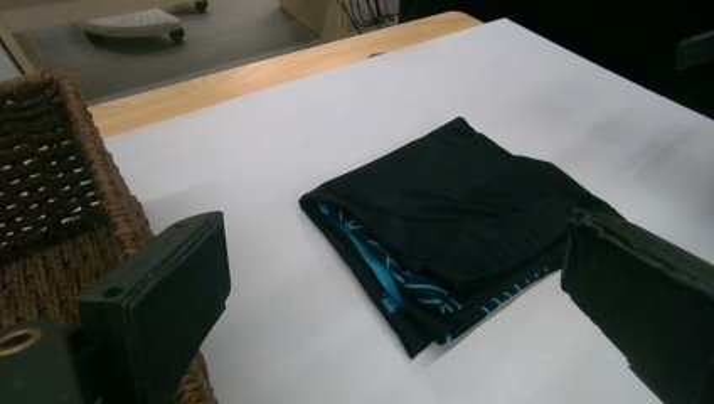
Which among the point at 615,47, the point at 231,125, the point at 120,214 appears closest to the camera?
the point at 120,214

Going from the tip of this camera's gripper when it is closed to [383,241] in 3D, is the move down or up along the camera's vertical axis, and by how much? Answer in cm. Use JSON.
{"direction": "down", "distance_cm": 2.1}

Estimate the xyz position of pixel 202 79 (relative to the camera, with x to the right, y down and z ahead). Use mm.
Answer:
(-198, -157, 467)

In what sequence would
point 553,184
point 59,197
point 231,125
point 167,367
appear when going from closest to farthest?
1. point 167,367
2. point 59,197
3. point 553,184
4. point 231,125

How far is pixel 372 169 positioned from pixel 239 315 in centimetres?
16.4

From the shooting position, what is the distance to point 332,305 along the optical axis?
259 millimetres

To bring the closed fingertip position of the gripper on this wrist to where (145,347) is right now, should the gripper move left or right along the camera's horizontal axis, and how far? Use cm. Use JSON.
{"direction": "left", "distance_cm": 4.5}

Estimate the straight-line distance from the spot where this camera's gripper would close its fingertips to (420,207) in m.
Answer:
0.191

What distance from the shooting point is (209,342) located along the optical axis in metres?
0.235

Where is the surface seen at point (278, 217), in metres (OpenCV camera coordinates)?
(-0.066, 0.013, 0.306)

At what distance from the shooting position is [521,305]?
0.269 m

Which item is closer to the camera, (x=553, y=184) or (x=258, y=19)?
(x=553, y=184)

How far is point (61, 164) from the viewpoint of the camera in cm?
24.5

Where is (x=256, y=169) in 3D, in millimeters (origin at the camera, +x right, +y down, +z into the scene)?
(-94, -31, 342)

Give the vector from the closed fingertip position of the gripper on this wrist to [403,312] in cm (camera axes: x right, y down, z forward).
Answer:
(2.2, 6.8, 13.6)

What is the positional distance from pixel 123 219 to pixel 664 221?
1.393 ft

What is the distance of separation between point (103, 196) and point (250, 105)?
26.1 cm

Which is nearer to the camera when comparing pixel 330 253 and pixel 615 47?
pixel 330 253

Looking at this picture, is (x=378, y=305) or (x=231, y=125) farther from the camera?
(x=231, y=125)

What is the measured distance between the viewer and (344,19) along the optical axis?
1657mm

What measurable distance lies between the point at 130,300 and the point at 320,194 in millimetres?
243

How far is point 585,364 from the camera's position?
0.243 m

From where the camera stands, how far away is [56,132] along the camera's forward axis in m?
0.230

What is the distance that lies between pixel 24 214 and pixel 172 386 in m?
0.269

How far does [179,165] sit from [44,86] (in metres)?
0.131

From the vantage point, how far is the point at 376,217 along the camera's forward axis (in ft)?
0.912

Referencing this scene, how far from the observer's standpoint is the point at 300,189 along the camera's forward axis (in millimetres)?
329
